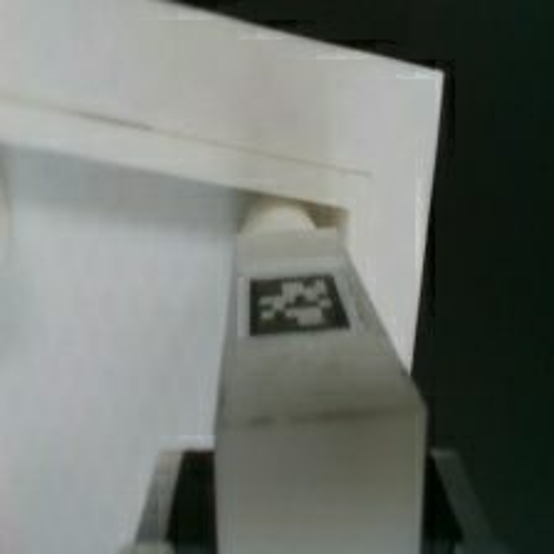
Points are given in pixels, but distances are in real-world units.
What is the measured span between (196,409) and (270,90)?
3.23 inches

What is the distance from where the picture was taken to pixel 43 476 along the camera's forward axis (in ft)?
0.525

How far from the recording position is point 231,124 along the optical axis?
120 mm

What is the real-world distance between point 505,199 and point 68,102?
6.32 inches

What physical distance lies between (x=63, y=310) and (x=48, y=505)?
49mm

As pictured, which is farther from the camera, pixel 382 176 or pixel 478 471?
pixel 478 471

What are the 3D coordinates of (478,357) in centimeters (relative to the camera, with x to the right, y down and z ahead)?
(8.5, 2.1, 16.9)

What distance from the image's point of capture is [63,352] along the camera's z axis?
15.3cm

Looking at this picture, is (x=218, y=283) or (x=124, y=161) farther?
(x=218, y=283)

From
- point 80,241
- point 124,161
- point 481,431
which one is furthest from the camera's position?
point 481,431

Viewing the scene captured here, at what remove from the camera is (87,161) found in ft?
0.471

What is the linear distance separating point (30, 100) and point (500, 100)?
0.538ft

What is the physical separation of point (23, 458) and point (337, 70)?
14.9cm

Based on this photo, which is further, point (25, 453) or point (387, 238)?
point (25, 453)

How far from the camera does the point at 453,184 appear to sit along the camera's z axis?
15.7 centimetres

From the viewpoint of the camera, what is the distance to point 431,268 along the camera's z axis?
6.35 inches

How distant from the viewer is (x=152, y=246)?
15.0 centimetres

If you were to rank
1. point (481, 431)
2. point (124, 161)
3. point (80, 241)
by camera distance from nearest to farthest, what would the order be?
point (124, 161) < point (80, 241) < point (481, 431)

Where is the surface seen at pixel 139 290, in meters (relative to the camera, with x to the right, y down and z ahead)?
(-0.055, 0.004, 0.152)

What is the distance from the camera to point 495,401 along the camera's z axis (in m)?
0.173

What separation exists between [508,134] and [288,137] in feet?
0.311

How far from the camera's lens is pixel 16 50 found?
4.41 inches

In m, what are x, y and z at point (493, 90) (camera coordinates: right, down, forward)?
(0.083, -0.040, 0.153)
